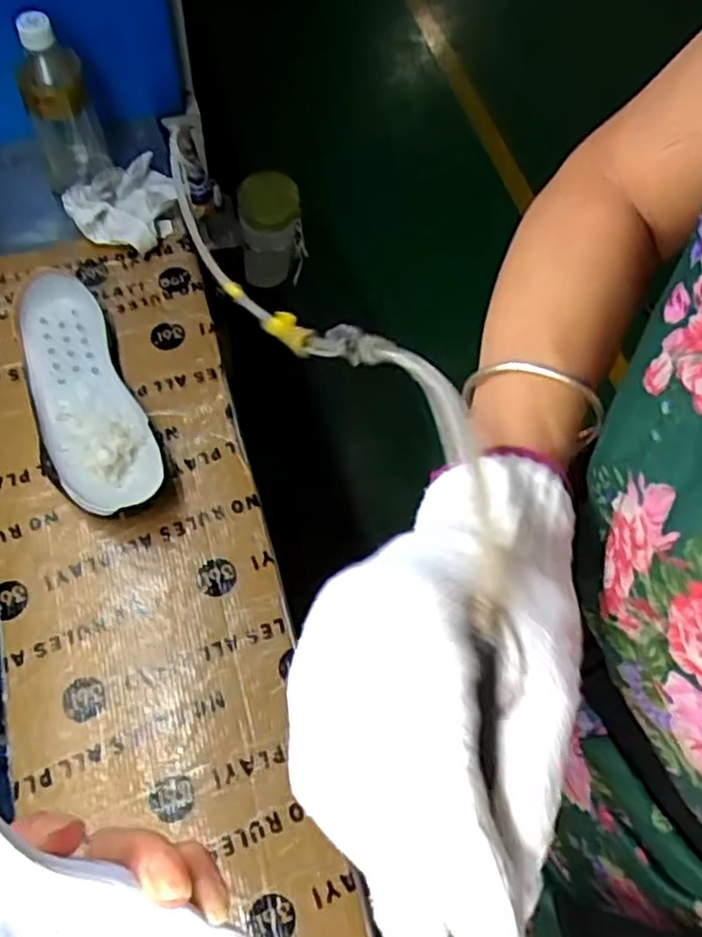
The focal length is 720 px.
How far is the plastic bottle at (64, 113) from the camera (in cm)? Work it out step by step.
Edges: (29, 9), (83, 182)
Physical size ~ 17.2 cm
Size in pixels = sqrt((83 - 29)**2 + (182 - 9)**2) = 181 px
Depth = focal length * physical size / size in pixels = 720 * 17.2 / 181 = 68.4 cm
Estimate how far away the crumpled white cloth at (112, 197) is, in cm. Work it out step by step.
Edges: (78, 230), (174, 183)
Physical size ~ 10.9 cm
Size in pixels = sqrt((174 - 78)**2 + (230 - 183)**2) = 107 px
Depth = focal length * physical size / size in pixels = 720 * 10.9 / 107 = 73.3 cm
